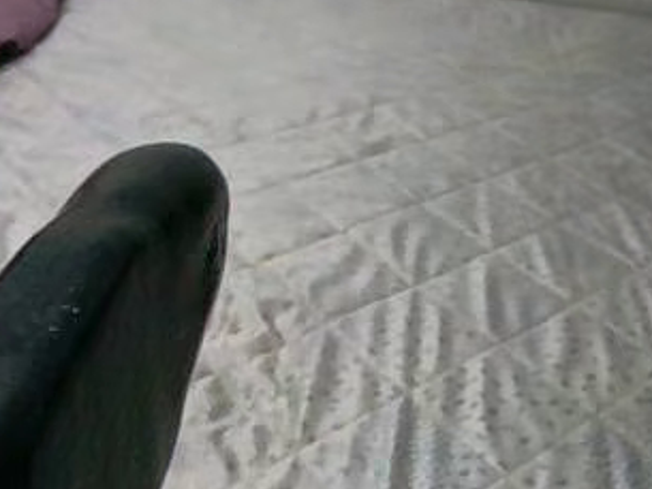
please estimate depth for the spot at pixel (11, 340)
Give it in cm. About 6.8 cm.
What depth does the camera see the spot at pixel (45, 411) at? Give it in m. It's about 0.065 m away.
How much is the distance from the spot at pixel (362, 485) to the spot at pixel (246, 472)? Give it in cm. They're about 7.4 cm apart.
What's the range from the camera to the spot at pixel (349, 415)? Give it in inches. Looks like 24.6 in.
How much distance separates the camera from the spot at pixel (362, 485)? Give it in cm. The spot at pixel (362, 485) sits about 57.6 cm away.
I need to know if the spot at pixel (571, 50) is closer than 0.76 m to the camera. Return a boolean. False
